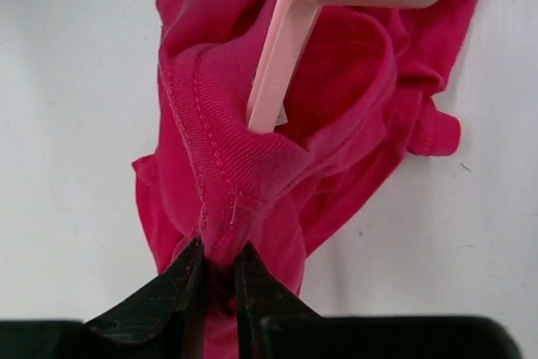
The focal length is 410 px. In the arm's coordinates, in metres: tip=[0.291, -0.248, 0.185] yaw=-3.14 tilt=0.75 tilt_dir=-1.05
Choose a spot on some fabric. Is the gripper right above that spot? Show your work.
Fabric: pixel (220, 183)
Where the gripper would land: (324, 172)
Offset right in the picture: about 0.009 m (measured in the arm's xy plane; from this camera angle, the point appears left of the landing spot)
Offset up in the picture: about 0.029 m (measured in the arm's xy plane; from this camera angle, the point appears below the landing spot)
Picture right, in the arm's axes = (cos(yaw), sin(yaw)) = (cos(-3.14), sin(-3.14)) = (-1.000, -0.002)
Picture up, in the arm's axes = (-sin(yaw), cos(yaw)) = (0.002, -1.000)
Move = offset right * picture right + offset up * picture up = 0.009 * (-1.000, -0.002) + 0.029 * (0.002, -1.000) = (-0.009, -0.029) m
Goal = tip + move = (0.291, -0.248) + (-0.009, -0.029) = (0.282, -0.277) m
Distance to move = sqrt((-0.009)^2 + (-0.029)^2) = 0.030 m
Lined up (within 0.02 m)? 0.030 >= 0.02, so no
